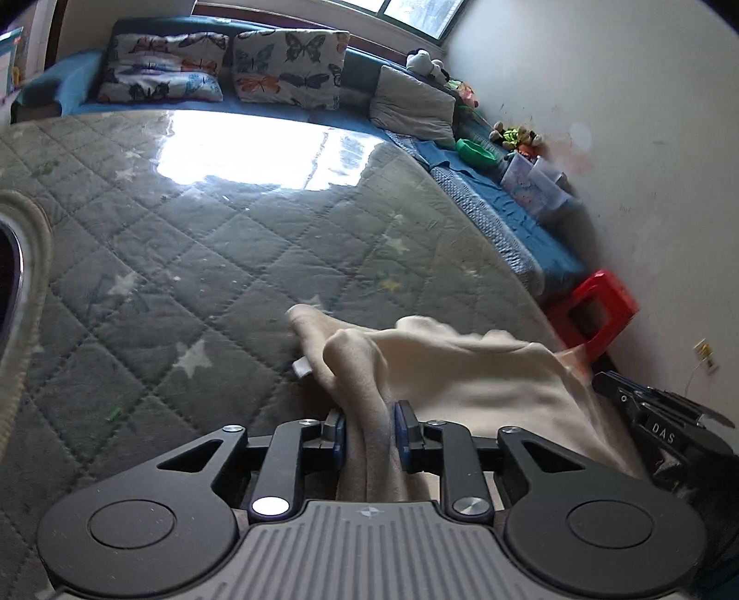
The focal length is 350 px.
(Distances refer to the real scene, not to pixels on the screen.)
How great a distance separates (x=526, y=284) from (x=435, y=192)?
1005mm

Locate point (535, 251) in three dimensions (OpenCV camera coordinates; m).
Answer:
(0.734, -0.336, 1.379)

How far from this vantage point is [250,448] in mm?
89

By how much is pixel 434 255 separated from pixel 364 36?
2.672m

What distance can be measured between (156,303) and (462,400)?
191 millimetres

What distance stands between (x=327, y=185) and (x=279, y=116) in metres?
1.293

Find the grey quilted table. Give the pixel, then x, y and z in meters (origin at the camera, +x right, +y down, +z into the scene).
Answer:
(222, 240), at (-0.111, -0.064, 0.234)

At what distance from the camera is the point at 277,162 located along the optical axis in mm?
340

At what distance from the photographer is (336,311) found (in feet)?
0.779

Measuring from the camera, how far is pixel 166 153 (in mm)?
273

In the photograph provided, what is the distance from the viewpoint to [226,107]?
3.869 ft

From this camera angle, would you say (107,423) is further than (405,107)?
No

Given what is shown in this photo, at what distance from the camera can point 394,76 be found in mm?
1669

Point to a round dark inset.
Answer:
[9, 268]

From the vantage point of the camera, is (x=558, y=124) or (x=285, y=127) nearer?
(x=285, y=127)

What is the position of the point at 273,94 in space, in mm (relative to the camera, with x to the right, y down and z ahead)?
(-479, -1145, 1357)

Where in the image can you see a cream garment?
[467,369]

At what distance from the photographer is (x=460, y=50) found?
2.134m

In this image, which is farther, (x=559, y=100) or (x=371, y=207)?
(x=559, y=100)

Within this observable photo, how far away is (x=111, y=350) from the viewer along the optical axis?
0.148 metres
